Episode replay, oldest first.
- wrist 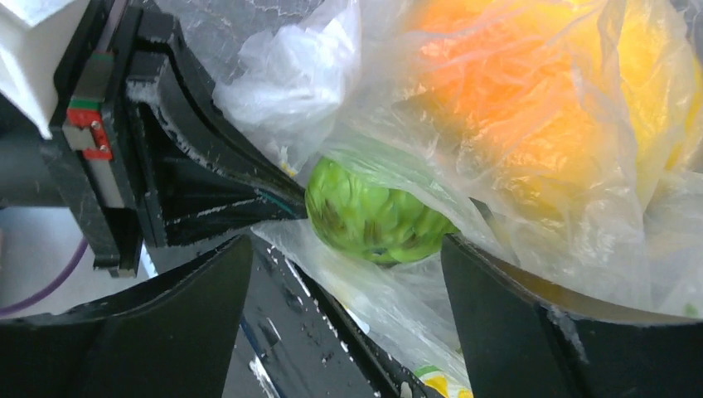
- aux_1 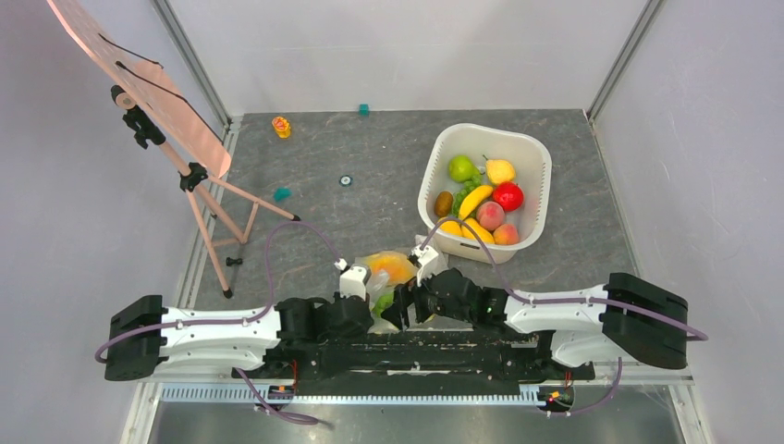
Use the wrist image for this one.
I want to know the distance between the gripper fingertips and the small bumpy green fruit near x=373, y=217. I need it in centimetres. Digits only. 1.6
